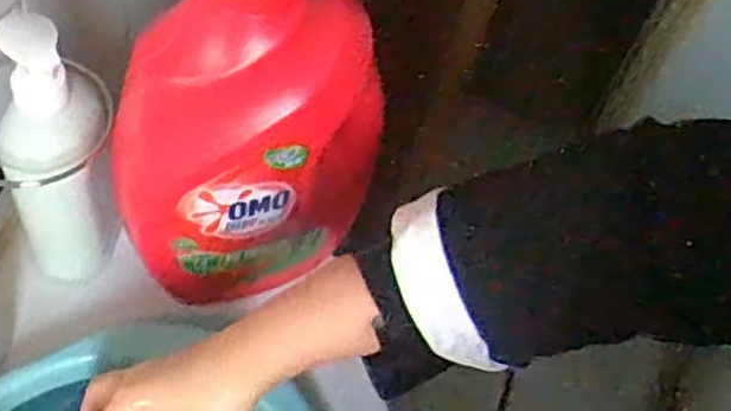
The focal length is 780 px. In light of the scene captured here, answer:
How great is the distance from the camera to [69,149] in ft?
1.54

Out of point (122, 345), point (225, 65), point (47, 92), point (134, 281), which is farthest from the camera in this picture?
point (134, 281)

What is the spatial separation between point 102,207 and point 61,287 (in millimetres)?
76

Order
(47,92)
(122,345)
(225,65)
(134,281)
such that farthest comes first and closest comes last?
(134,281) > (122,345) > (47,92) > (225,65)

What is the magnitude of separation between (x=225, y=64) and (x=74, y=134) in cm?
13.8

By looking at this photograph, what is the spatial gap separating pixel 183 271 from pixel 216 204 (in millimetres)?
89

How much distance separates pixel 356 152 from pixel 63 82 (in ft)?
0.61

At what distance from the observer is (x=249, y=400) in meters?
0.41

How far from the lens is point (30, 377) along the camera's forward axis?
0.49m

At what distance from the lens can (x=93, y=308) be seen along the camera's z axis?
0.57 m

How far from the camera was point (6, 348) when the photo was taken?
1.678 ft

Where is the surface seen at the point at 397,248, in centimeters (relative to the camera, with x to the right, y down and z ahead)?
(1.4, 2.1, 40.1)

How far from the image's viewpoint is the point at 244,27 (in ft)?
1.26

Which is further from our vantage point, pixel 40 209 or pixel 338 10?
pixel 40 209

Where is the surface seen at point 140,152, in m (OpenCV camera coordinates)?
(-0.137, -0.032, 0.459)

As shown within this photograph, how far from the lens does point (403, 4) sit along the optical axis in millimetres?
848

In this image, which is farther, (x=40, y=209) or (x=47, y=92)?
(x=40, y=209)

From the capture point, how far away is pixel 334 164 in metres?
0.49

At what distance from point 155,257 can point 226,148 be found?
11.5 centimetres

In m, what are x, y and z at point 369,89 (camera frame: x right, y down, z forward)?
(0.000, -0.068, 0.464)

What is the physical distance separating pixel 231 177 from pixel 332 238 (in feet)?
0.43

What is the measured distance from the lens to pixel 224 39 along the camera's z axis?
1.271 feet

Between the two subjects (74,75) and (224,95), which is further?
(74,75)
